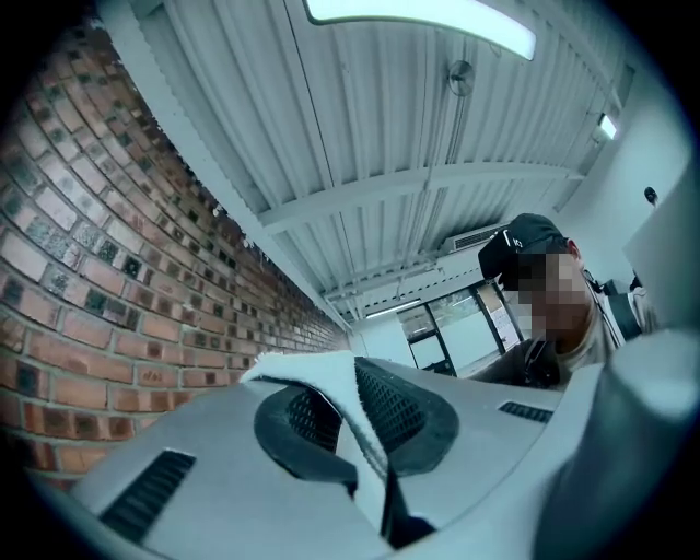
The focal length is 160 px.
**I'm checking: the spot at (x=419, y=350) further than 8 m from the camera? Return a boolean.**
false

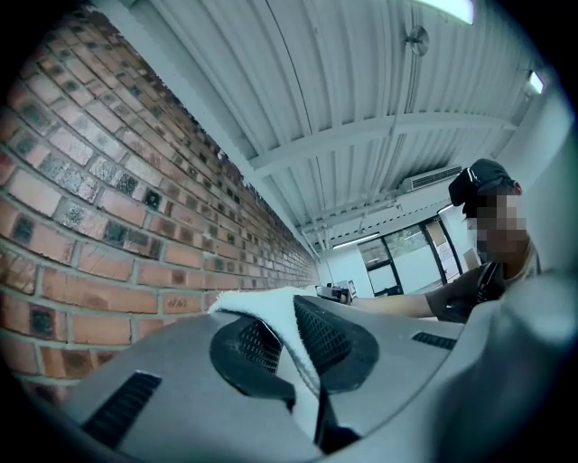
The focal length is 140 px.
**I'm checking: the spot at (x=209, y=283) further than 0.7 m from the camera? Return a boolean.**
false

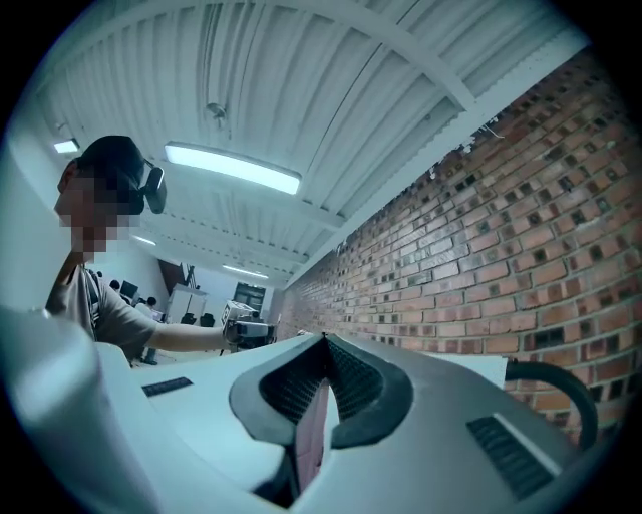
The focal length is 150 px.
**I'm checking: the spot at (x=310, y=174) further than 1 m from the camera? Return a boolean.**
true

